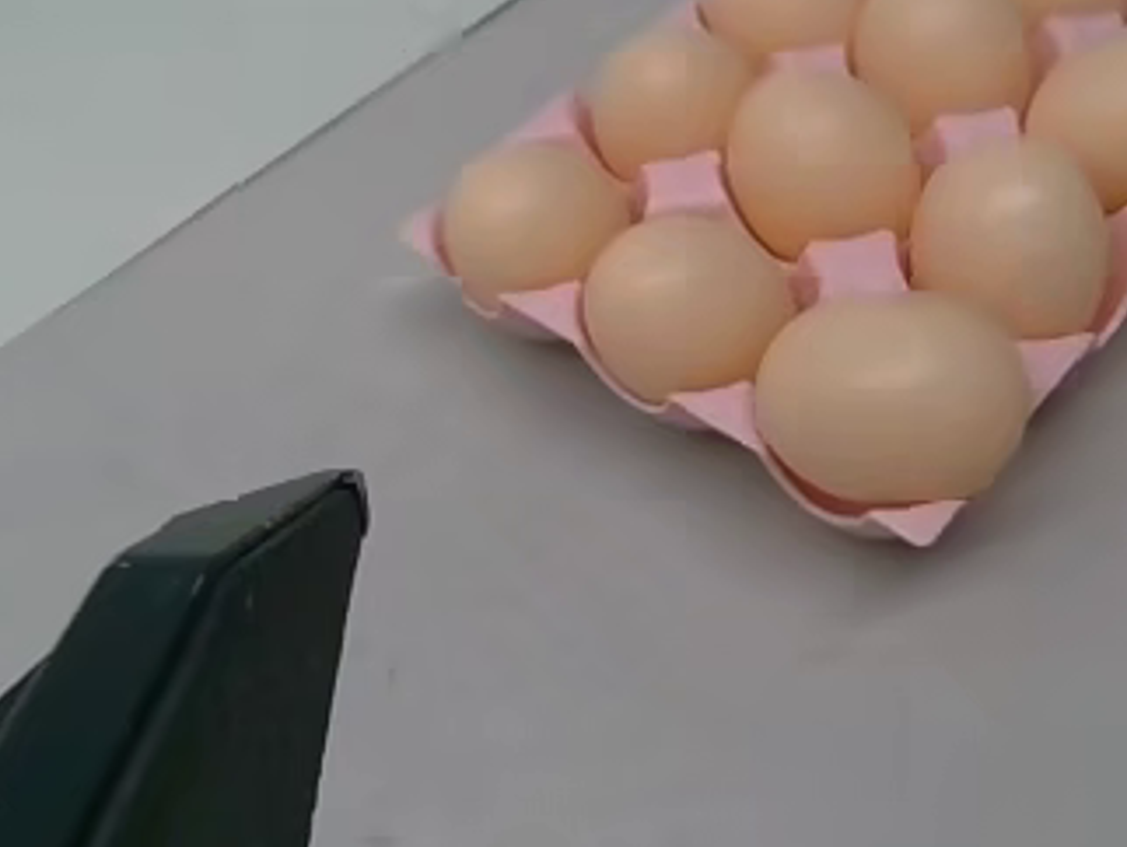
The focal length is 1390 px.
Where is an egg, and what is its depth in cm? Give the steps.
Location: (890, 393)
Endpoints: (754, 400), (1030, 400)
Span in pixels = 1030 − 754 = 276 px
Physical span ≈ 4.9 cm
Distance = focal length × physical span / span in pixels = 1390 × 4.9 / 276 = 24.7 cm
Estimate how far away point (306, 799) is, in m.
0.087
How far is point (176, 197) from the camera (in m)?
0.350
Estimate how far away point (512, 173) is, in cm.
28.0
